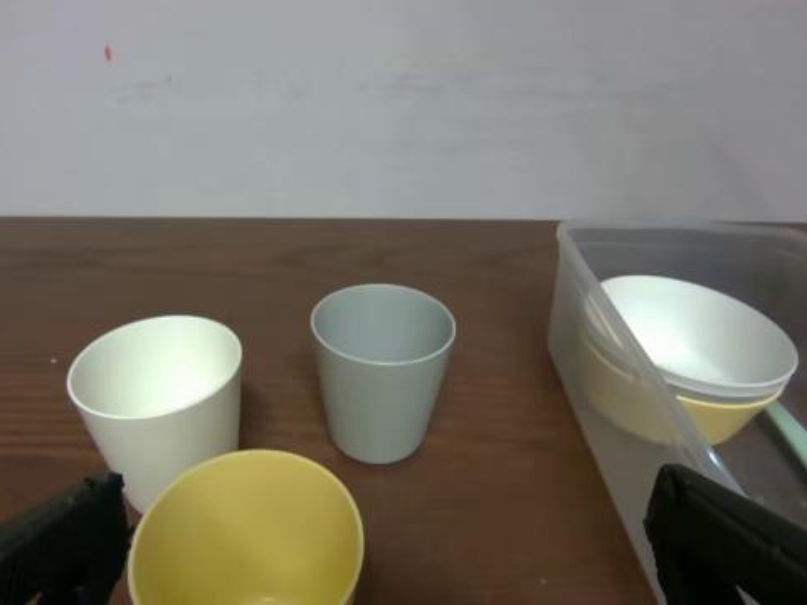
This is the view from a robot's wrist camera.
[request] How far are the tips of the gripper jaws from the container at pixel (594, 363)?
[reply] 238mm.
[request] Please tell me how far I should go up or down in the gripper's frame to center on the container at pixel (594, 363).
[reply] 90mm down.
